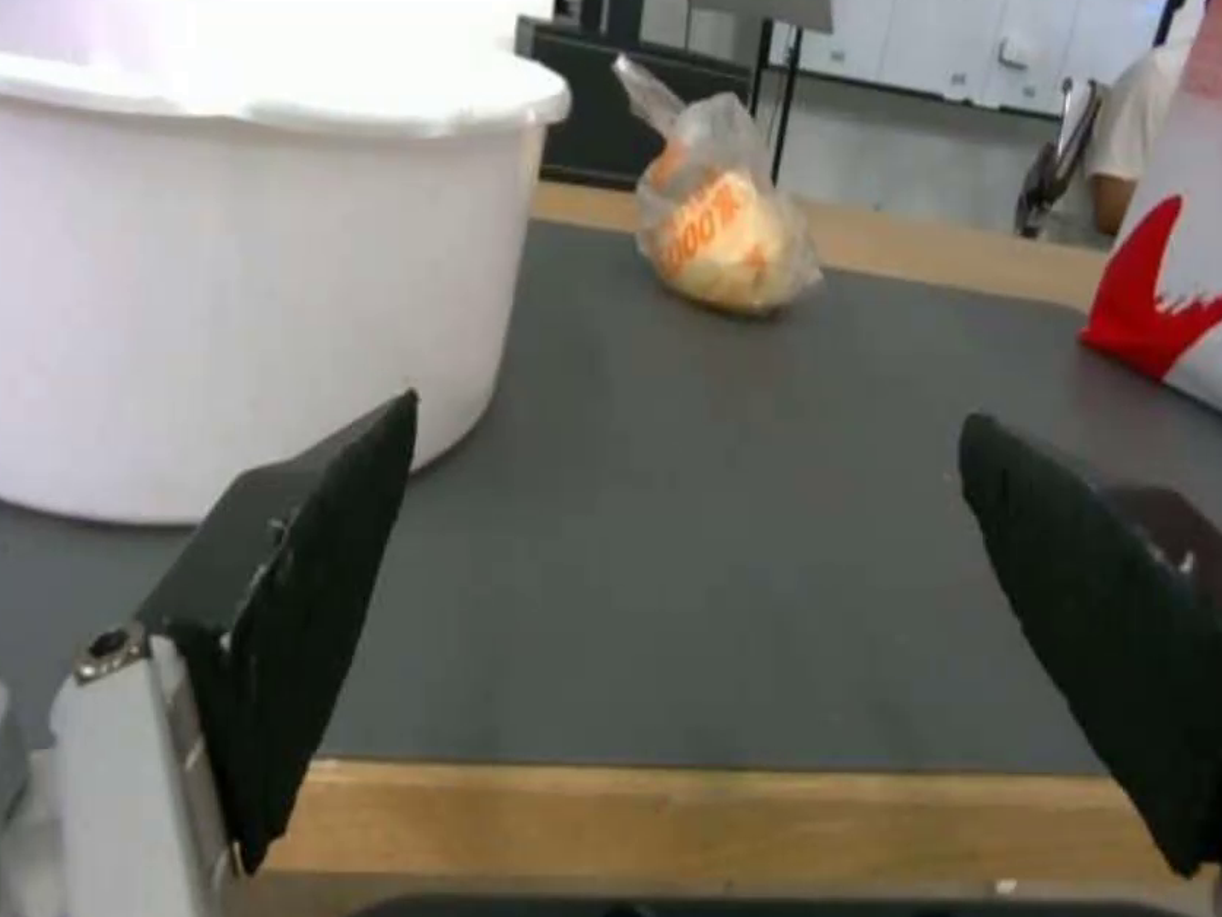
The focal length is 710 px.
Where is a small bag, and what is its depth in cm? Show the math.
Location: (721, 234)
Edges: (640, 213), (762, 150)
Span in pixels = √((762 − 640)² + (213 − 150)²) = 137 px
Real span ≈ 7.8 cm
Depth = focal length × real span / span in pixels = 710 × 7.8 / 137 = 40.4 cm
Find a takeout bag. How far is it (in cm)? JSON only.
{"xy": [1213, 300], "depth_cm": 40.7}
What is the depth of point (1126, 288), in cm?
46.7
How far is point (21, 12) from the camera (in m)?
0.259
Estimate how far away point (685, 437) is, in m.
0.283
